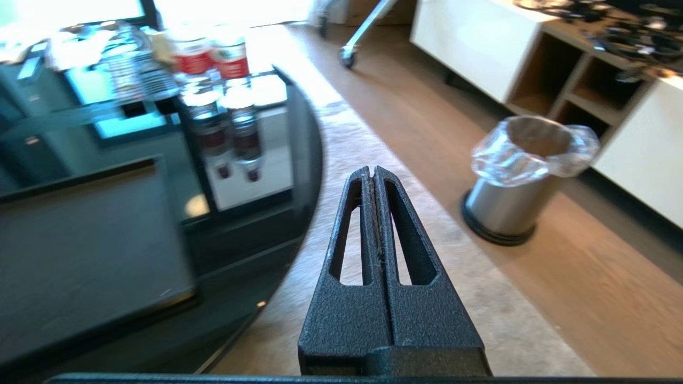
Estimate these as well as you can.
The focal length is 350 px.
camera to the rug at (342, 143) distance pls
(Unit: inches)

Looks like 51 in.

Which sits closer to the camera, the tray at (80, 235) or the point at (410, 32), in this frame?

The tray at (80, 235), it seems.

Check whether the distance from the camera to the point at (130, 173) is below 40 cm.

Nope

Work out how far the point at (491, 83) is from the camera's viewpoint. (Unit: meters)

I'd estimate 1.37 m.

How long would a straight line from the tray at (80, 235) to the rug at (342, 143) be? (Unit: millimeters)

roughly 960 mm

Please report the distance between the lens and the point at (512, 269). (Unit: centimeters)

Its depth is about 97 cm.

